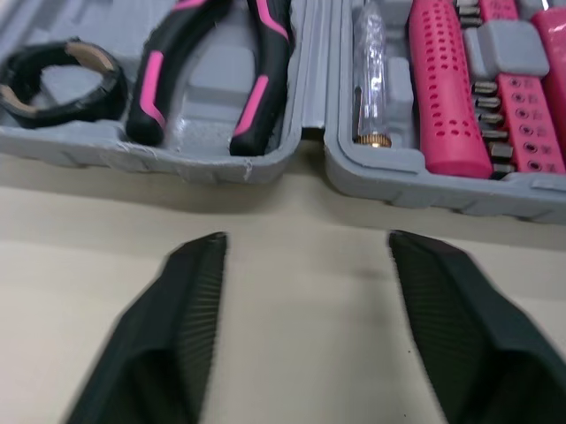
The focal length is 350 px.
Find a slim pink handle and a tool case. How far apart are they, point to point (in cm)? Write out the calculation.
Slim pink handle: at (453, 147), depth ~ 11.4 cm
Tool case: at (215, 83), depth ~ 12.8 cm
Gap in the image plane ~ 8.5 cm
Depth gap = 12.8 - 11.4 = 1.4 cm
Distance = sqrt(gap in the image plane**2 + depth gap**2) = sqrt(8.5**2 + 1.4**2) = 8.6 cm
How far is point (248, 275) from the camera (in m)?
0.11
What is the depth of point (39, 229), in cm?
11.0
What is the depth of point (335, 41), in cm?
12.8
